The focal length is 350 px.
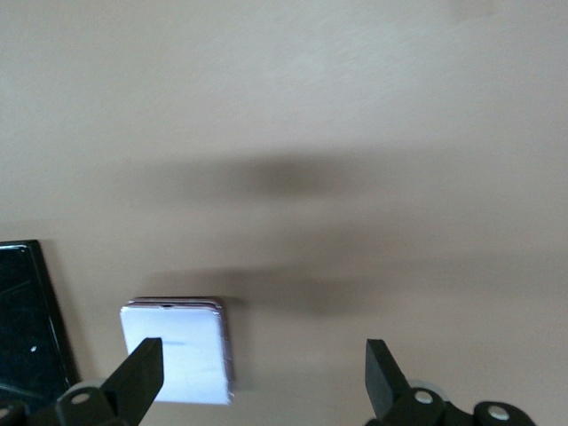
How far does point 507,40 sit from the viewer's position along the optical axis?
0.200 meters

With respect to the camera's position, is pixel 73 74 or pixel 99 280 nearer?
pixel 73 74

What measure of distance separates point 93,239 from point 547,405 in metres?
0.373

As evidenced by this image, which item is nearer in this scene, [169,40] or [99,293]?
[169,40]

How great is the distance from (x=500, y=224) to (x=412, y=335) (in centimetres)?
10.2

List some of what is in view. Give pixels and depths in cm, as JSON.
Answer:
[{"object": "pale phone", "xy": [176, 351], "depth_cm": 25.8}, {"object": "long black phone", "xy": [27, 324], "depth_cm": 26.4}]

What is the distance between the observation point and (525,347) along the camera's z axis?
0.257m

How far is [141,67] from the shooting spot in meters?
0.215

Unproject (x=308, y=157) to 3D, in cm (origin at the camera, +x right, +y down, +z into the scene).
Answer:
(1.4, -3.9, 22.6)

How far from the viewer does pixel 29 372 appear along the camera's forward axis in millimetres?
277

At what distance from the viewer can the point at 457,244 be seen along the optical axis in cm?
23.7

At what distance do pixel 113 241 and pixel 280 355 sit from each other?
154mm

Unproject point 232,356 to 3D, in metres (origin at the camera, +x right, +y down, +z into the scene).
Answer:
(-0.043, 0.112, 0.274)

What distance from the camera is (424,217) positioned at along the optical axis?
0.233m

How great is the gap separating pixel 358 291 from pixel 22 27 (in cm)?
27.8

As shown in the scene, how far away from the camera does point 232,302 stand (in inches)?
10.24

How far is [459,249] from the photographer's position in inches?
9.37

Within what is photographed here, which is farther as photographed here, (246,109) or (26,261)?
(26,261)
